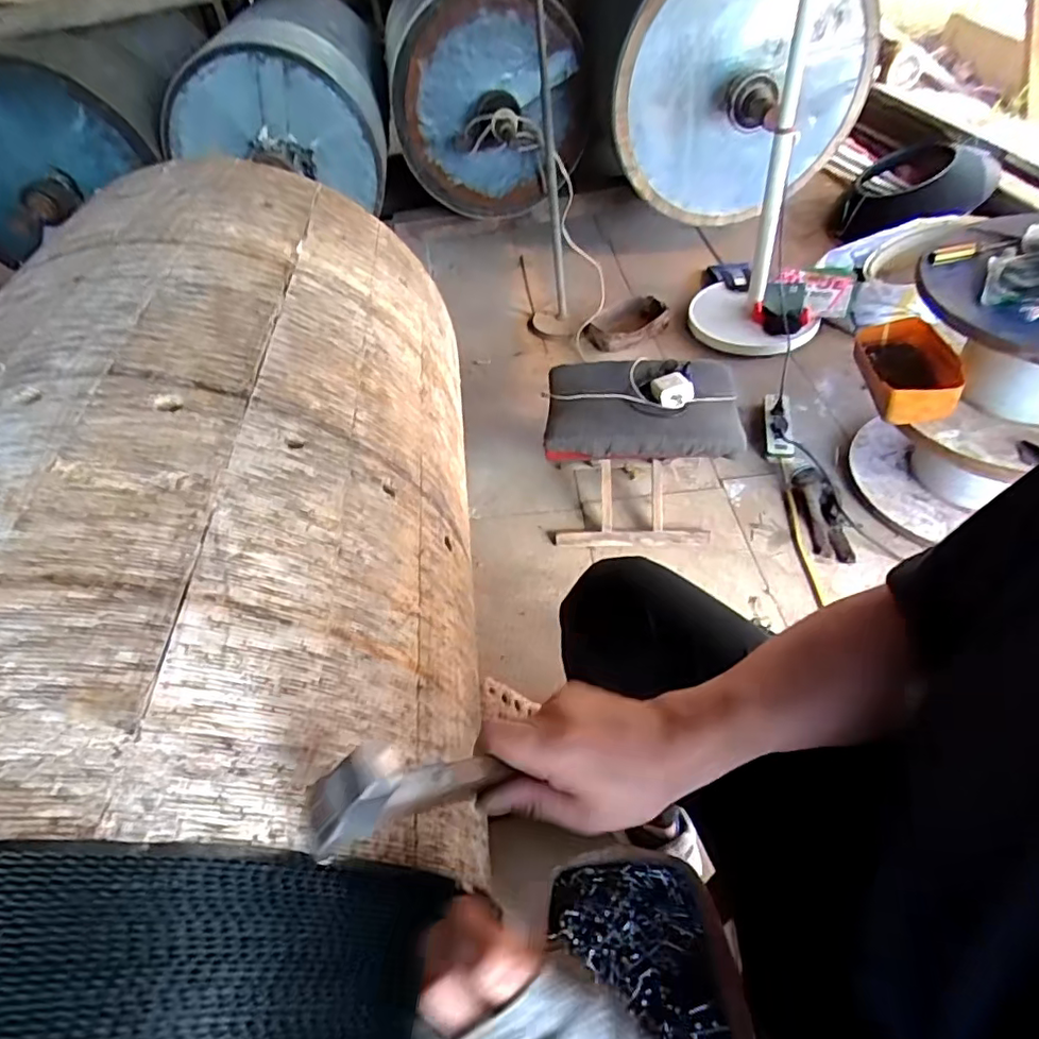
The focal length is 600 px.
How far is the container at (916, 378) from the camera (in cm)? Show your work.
Edges: (859, 370), (963, 370)
Actual size ≈ 17.8 cm
Size in pixels = 963 − 859 = 104 px
Depth = focal length × actual size / size in pixels = 600 × 17.8 / 104 = 102.7 cm
